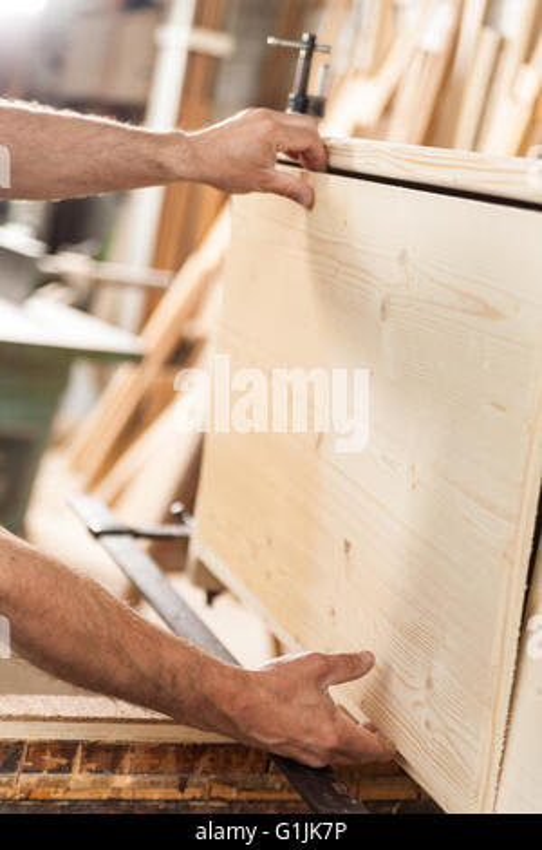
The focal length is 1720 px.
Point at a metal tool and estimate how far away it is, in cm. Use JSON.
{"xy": [197, 630], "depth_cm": 211.2}
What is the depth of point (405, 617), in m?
1.827
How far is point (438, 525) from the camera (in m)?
1.771
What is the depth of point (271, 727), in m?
1.799
